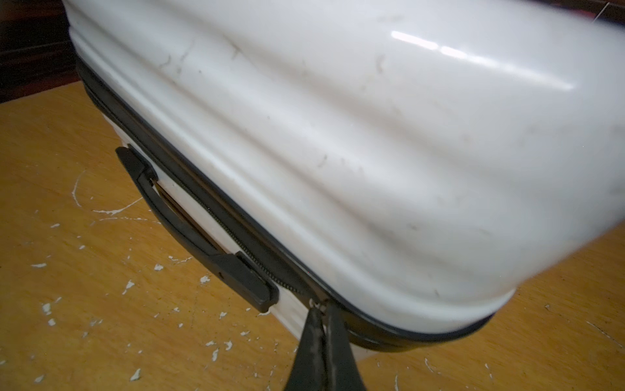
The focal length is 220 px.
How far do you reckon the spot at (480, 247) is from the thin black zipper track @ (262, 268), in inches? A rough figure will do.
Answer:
Approximately 4 in.
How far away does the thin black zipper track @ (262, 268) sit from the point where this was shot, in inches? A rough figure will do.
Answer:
Approximately 5 in.
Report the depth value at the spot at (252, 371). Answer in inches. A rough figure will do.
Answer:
Approximately 7 in.
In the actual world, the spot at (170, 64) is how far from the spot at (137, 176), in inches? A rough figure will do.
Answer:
Approximately 4 in.
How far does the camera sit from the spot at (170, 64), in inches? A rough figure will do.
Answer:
Approximately 3 in.
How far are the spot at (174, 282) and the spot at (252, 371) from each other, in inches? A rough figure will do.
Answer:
Approximately 5 in.
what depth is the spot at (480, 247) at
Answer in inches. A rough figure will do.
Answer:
Approximately 2 in.
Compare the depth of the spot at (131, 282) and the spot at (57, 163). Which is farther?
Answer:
The spot at (57, 163).
